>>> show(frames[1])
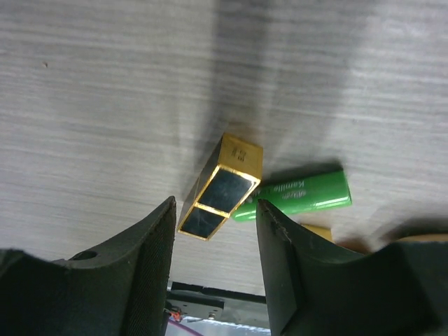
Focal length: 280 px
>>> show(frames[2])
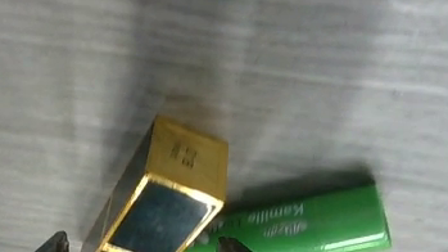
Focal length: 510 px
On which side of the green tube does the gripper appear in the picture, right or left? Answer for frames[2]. Left
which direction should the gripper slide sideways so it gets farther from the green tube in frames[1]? Left
